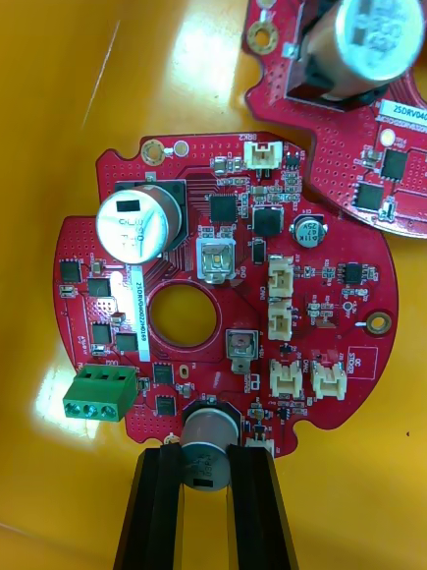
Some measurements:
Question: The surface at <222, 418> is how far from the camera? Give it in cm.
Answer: 10.8 centimeters

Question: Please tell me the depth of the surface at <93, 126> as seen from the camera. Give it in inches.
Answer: 3.9 inches

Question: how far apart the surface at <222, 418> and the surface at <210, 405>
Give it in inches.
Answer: 0.3 inches

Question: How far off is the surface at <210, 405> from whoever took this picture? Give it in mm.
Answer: 114 millimeters

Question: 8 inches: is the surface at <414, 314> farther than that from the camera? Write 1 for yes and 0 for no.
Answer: 0

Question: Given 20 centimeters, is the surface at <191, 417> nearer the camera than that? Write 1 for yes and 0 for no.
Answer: 1

